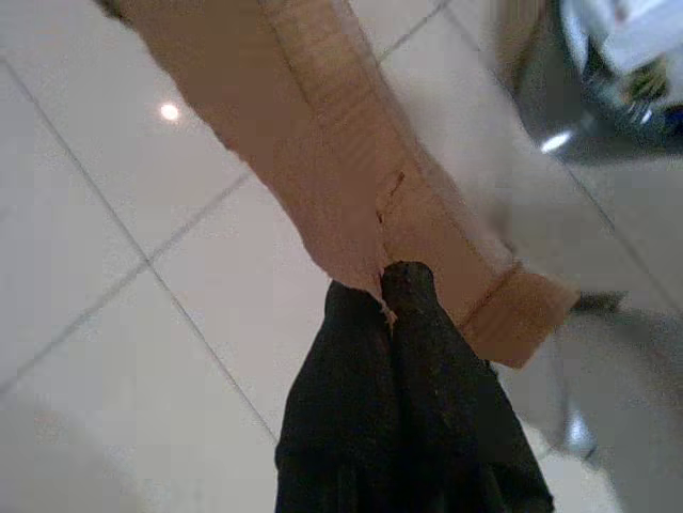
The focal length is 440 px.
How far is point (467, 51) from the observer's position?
574 mm

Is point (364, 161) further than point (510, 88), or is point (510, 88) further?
point (510, 88)

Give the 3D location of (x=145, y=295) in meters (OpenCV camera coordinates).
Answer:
(-0.323, 0.061, 0.707)

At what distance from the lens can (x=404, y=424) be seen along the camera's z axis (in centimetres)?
6.1

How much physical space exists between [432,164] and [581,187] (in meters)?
0.52

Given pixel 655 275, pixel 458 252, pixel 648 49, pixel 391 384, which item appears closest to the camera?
pixel 391 384

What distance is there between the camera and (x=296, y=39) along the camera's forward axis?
5.42 inches

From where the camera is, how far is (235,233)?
0.65 meters

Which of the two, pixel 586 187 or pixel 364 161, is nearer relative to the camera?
pixel 364 161

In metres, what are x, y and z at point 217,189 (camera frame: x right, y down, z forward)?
(-0.190, -0.103, 0.652)

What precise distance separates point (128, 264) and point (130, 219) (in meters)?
0.07

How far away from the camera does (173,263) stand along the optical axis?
0.69 meters

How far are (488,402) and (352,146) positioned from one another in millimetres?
101

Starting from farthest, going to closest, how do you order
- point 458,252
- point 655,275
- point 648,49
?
point 655,275 > point 648,49 > point 458,252

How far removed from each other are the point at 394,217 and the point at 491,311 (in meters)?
0.04

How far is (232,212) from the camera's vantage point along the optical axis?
0.65 meters

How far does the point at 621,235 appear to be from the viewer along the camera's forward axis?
576 mm

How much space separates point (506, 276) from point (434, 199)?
0.112 ft

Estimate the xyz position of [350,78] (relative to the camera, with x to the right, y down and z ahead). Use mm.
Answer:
(2, -60, 145)

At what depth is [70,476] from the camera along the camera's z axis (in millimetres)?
808

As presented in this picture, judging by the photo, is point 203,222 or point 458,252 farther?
point 203,222

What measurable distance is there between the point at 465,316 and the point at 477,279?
0.042ft

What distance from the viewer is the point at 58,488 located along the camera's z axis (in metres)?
0.82
